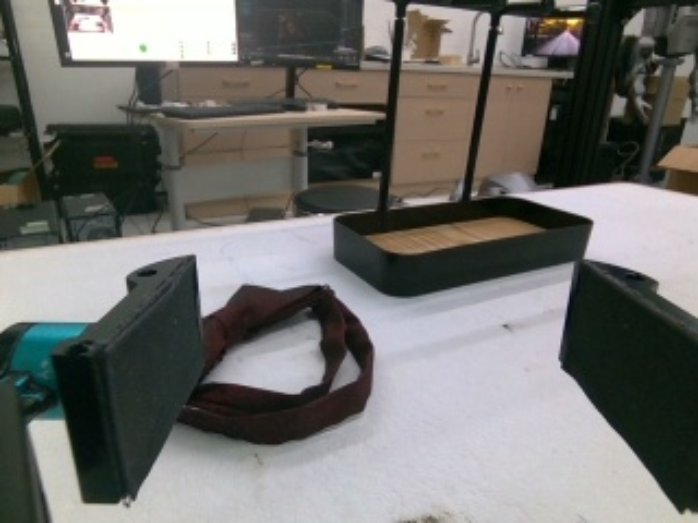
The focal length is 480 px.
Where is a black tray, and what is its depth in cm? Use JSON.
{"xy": [404, 275], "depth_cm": 30.5}
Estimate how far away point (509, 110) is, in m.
3.220
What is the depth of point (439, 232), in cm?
40.9
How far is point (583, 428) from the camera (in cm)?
19.7
